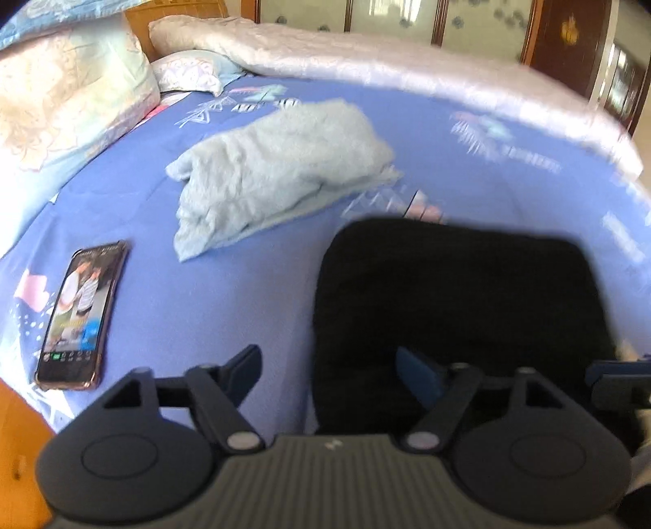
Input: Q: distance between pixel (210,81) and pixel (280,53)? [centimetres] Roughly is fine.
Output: 27 centimeters.
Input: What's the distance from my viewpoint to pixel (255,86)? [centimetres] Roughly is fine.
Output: 68 centimeters.
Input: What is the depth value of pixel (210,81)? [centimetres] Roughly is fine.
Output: 63 centimeters.
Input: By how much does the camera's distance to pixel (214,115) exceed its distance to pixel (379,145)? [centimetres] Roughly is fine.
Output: 15 centimeters.
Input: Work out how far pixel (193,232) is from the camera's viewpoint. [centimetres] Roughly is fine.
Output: 26 centimeters.
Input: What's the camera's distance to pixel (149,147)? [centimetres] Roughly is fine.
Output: 43 centimeters.
